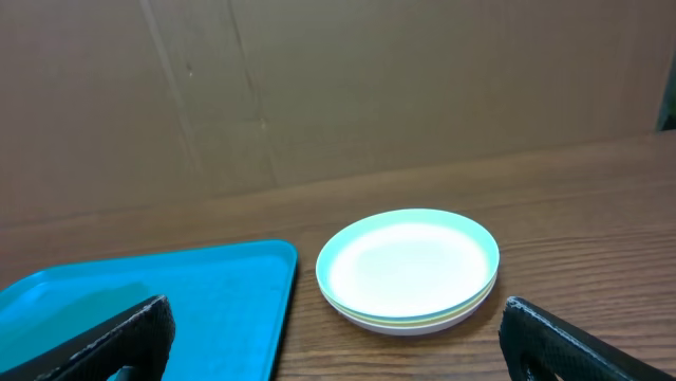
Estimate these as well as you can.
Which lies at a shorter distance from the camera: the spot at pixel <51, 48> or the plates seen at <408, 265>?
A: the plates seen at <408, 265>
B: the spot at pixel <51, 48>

A: the plates seen at <408, 265>

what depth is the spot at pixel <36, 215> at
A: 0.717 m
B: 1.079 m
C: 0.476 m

A: 0.717 m

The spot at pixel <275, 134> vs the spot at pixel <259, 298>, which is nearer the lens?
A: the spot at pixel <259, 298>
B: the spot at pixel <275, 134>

A: the spot at pixel <259, 298>

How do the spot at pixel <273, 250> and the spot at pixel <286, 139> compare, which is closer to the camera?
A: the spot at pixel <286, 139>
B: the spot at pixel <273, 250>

B: the spot at pixel <273, 250>

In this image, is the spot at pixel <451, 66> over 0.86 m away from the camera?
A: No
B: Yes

A: No

